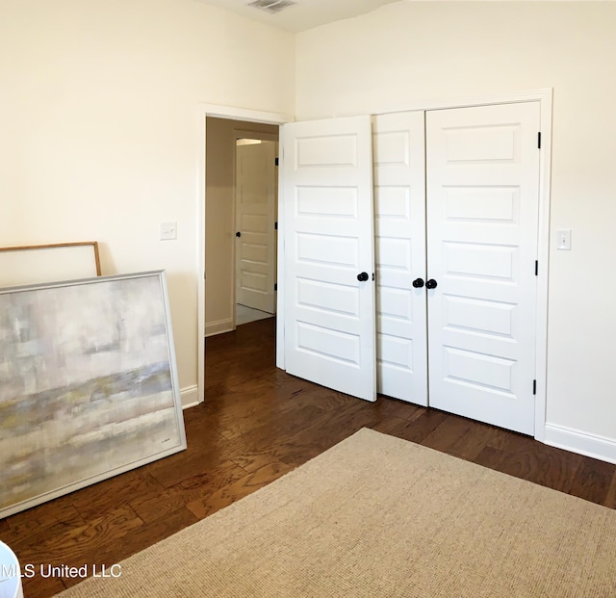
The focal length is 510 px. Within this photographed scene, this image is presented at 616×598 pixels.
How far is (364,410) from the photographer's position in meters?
3.74

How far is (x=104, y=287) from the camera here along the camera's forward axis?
2.93 m

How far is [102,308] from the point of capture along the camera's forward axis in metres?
2.91

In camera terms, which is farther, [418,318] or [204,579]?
[418,318]

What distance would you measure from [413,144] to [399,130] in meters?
0.16

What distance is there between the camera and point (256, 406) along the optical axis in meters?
3.80

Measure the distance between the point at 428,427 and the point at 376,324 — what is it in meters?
0.88

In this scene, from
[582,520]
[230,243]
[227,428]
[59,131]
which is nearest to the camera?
[582,520]

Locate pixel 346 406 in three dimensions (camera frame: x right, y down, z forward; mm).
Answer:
(290, 802, 3805)

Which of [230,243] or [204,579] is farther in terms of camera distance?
[230,243]

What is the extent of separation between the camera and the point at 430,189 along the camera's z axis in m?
3.54

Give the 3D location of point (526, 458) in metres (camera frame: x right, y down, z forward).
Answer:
(1.30, 0.95, 3.03)

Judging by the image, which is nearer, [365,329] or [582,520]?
[582,520]

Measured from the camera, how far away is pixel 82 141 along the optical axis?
118 inches

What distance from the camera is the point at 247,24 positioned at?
12.6ft

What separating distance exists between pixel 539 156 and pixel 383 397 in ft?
6.67

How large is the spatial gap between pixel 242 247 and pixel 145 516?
4.78 meters

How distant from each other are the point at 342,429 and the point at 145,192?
6.69 ft

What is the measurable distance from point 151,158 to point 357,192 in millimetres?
1450

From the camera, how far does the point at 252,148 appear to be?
21.6ft

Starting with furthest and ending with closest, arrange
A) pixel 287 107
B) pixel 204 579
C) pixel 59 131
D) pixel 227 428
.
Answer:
1. pixel 287 107
2. pixel 227 428
3. pixel 59 131
4. pixel 204 579

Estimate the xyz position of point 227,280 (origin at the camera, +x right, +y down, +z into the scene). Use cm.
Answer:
(-93, -21, 593)

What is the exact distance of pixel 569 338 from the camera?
3.06 meters
